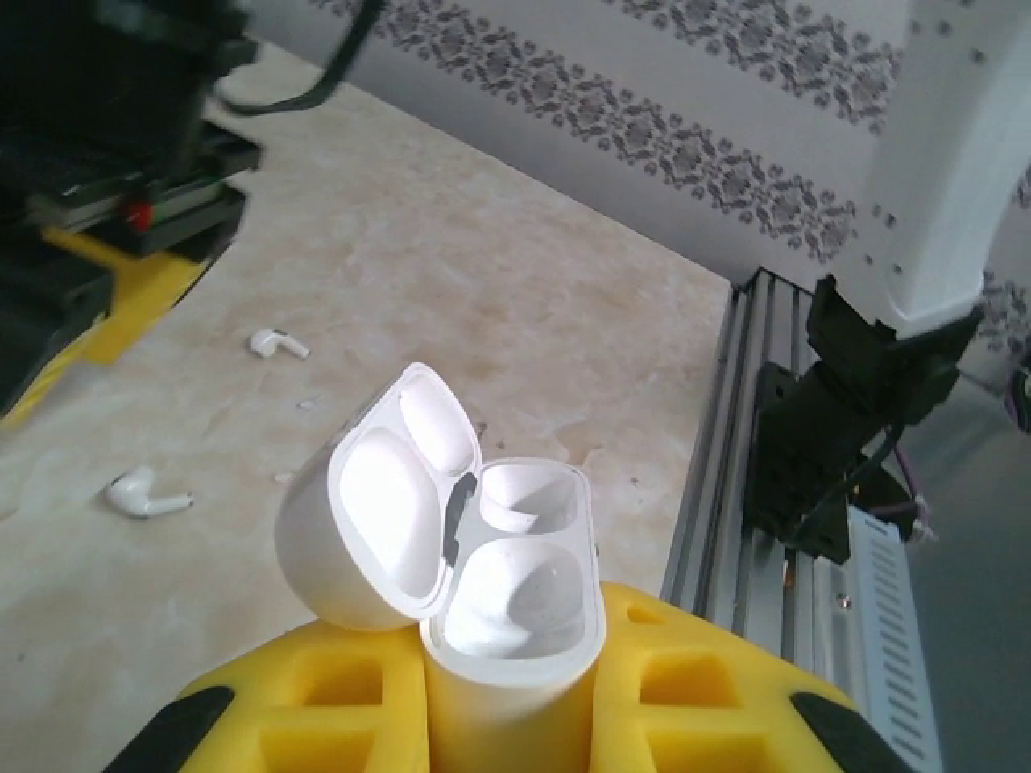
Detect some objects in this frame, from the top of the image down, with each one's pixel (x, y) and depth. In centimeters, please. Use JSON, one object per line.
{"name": "white wireless earbud", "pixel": [263, 342], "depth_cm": 35.5}
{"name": "white wireless earbud", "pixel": [129, 491], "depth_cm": 27.0}

